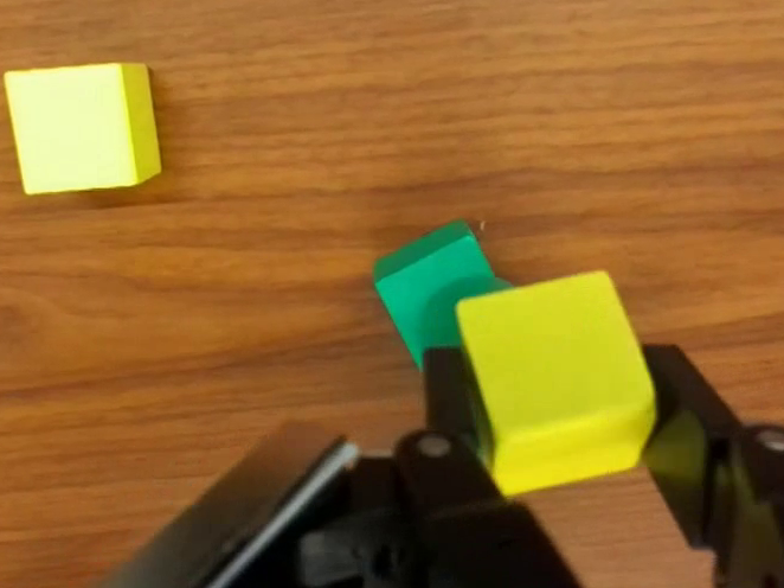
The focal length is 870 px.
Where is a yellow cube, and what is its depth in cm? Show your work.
Location: (79, 106)
Endpoints: (78, 66), (88, 188)
Span in pixels = √((88 - 78)² + (188 - 66)²) = 122 px
True span ≈ 3.0 cm
Depth = focal length · true span / span in pixels = 870 · 3.0 / 122 = 21.4 cm
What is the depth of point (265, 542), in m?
0.102
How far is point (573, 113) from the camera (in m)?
0.248
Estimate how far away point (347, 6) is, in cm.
23.9
